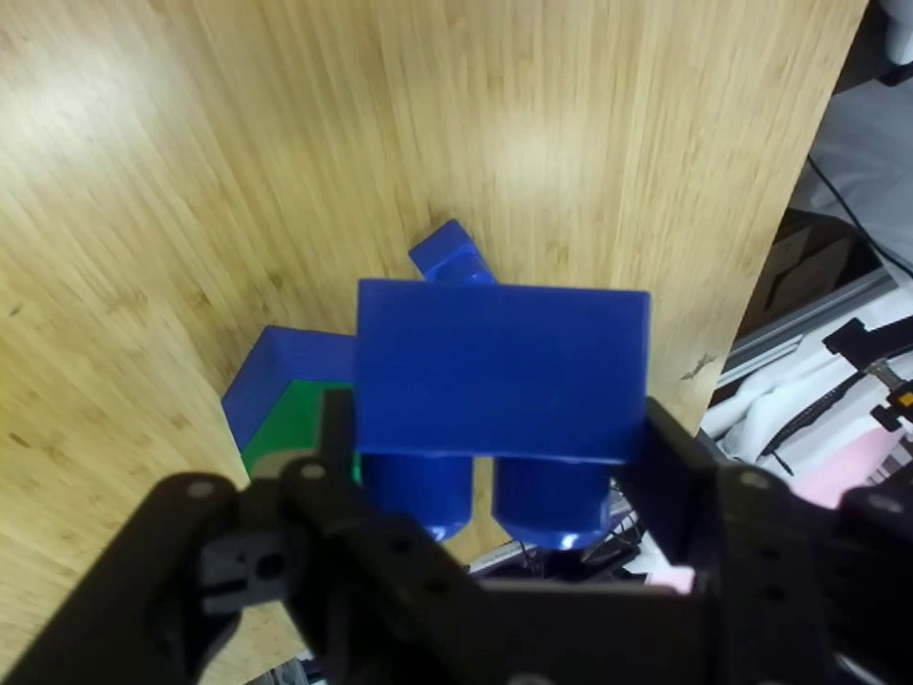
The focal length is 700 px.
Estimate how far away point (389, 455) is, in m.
0.150
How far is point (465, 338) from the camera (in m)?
0.147
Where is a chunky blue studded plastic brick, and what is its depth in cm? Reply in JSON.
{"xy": [501, 367], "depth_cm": 14.7}
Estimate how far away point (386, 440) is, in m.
0.146
